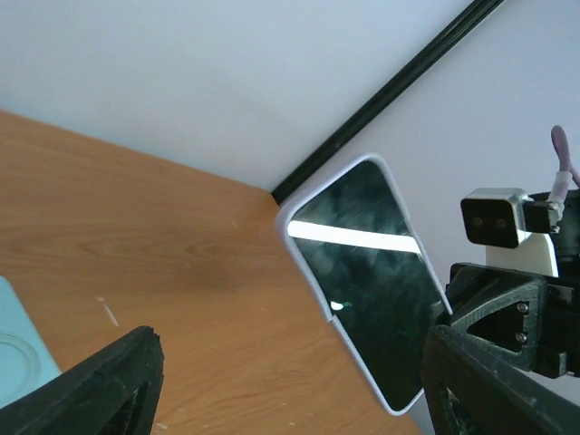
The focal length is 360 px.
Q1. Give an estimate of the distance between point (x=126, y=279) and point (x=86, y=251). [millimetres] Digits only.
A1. 49

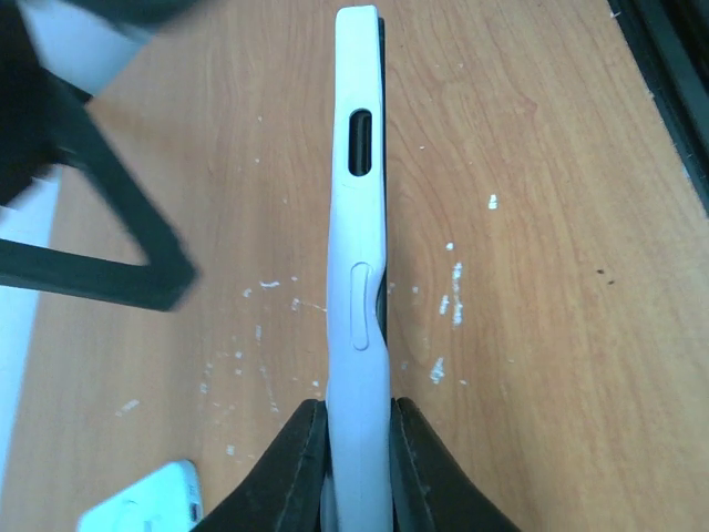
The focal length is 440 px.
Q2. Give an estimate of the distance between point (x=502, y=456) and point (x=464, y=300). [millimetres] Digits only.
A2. 74

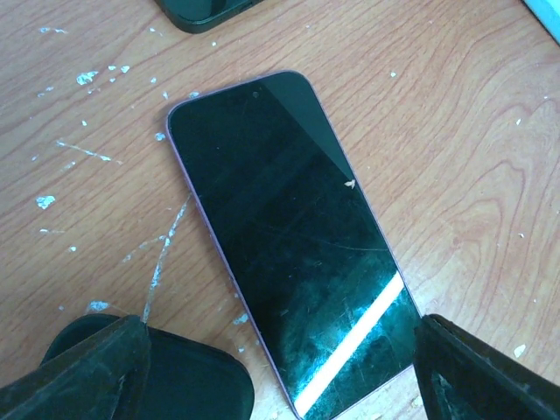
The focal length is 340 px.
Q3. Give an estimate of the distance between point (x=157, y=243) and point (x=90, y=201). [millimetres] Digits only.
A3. 32

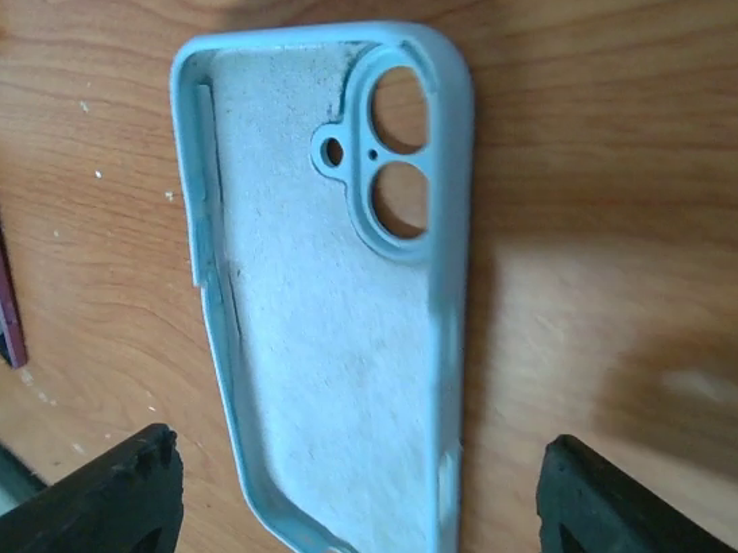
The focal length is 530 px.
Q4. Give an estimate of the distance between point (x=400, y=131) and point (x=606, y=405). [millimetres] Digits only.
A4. 66

